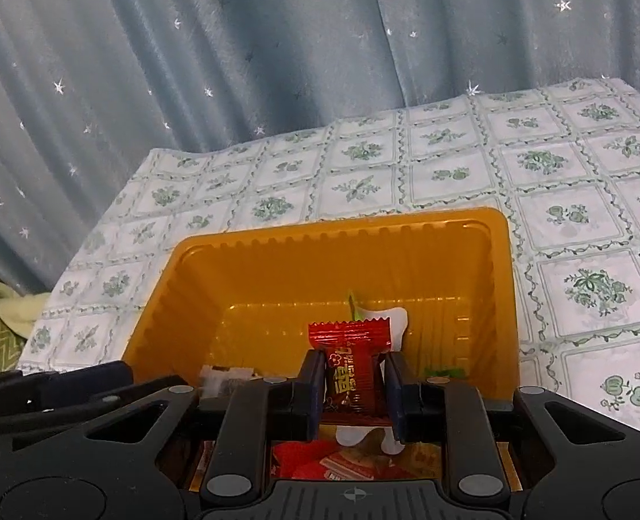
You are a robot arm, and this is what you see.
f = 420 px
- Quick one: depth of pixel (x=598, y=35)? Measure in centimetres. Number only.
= 44.6
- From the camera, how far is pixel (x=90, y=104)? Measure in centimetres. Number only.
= 66.7
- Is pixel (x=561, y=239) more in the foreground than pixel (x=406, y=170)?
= Yes
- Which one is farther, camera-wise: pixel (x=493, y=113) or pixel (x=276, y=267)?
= pixel (x=493, y=113)
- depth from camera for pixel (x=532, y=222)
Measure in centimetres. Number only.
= 34.0
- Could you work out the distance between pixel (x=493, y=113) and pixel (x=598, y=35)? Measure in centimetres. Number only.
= 21.6
